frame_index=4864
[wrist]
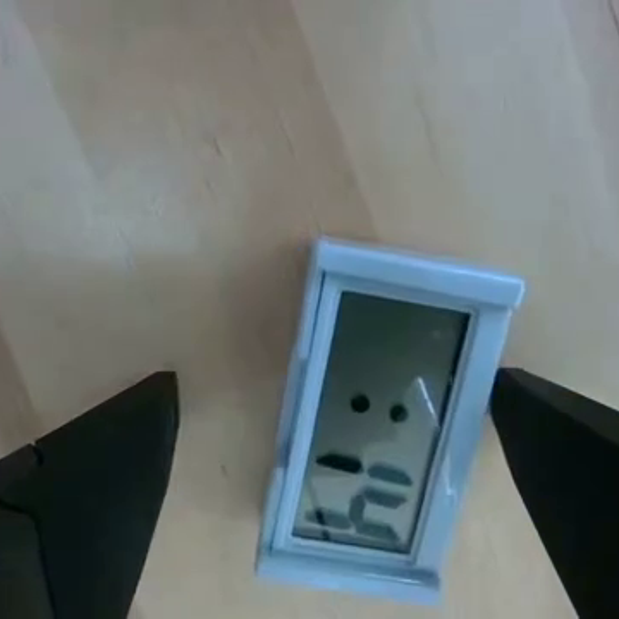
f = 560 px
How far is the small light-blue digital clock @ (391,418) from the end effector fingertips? 1.0 cm.
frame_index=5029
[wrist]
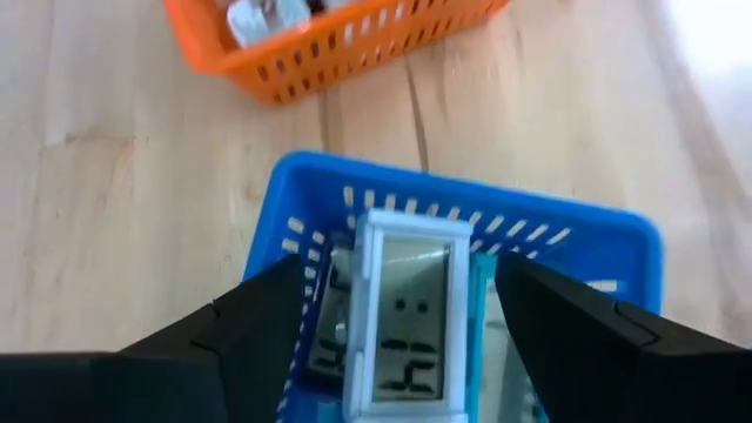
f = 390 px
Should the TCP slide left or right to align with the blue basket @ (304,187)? Left.
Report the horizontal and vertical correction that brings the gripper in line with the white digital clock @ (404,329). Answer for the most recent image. Left 0.1 cm and down 2.1 cm.
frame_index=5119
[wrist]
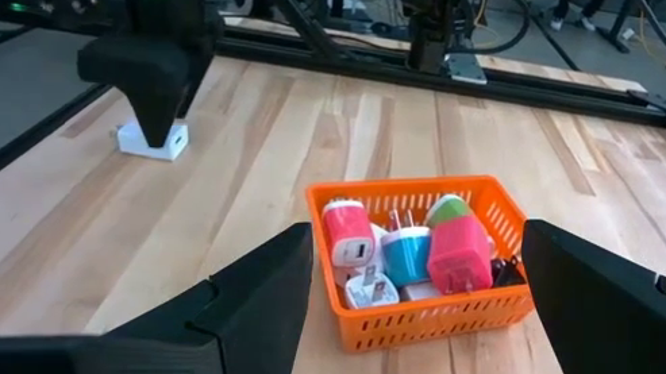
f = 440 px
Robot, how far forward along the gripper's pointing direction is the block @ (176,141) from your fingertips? 29.1 cm.
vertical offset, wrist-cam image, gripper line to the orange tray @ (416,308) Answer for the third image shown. Down 10.3 cm.
